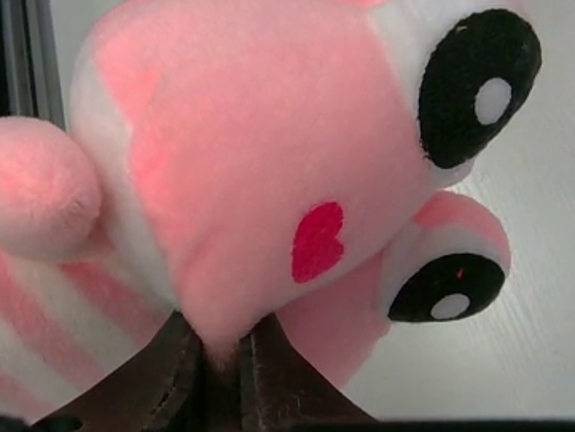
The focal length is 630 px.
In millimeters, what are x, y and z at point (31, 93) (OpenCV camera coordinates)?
(-229, -109, 549)

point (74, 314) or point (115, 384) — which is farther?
point (74, 314)

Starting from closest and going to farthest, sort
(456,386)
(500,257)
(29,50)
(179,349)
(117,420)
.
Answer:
(117,420), (179,349), (500,257), (456,386), (29,50)

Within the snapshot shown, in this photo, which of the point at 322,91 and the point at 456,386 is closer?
the point at 322,91

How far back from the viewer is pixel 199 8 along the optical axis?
123mm

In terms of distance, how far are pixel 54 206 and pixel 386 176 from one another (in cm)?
6.4

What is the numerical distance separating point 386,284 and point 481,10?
0.065 meters

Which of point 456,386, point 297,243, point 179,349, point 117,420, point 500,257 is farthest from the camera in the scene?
point 456,386

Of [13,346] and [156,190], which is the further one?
[13,346]

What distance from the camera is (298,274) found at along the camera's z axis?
12.7 centimetres

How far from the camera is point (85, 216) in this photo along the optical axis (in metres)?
0.117

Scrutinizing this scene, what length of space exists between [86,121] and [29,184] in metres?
0.017

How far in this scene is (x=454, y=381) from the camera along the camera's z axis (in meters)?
0.361

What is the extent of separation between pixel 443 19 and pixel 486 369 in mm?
277

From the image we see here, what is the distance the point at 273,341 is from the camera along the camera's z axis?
107mm

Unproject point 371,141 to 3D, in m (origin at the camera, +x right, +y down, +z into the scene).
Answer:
(0.016, -0.014, 0.123)

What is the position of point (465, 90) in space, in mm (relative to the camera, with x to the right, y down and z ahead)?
(35, -25, 127)

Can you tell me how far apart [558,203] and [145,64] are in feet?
1.045

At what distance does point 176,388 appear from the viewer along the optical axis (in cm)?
8.7

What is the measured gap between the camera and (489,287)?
16.2 cm

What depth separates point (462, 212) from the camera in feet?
0.503

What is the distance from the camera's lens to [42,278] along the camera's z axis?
135 millimetres
